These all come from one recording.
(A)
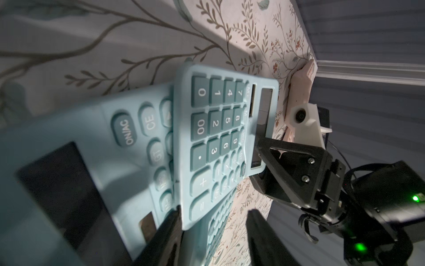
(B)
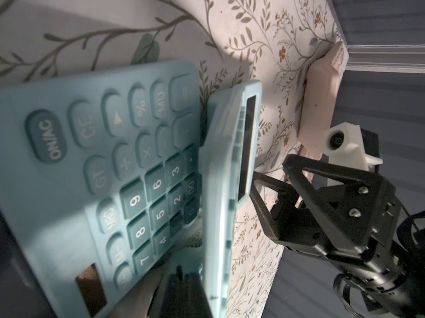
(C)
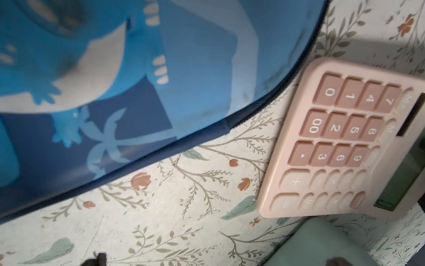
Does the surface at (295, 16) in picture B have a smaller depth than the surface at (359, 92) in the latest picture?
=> nope
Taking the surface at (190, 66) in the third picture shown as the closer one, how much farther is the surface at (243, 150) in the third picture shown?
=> about 3.1 in
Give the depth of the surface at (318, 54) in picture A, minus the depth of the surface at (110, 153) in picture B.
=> 14.6 in
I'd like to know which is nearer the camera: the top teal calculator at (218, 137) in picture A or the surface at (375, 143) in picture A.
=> the top teal calculator at (218, 137) in picture A
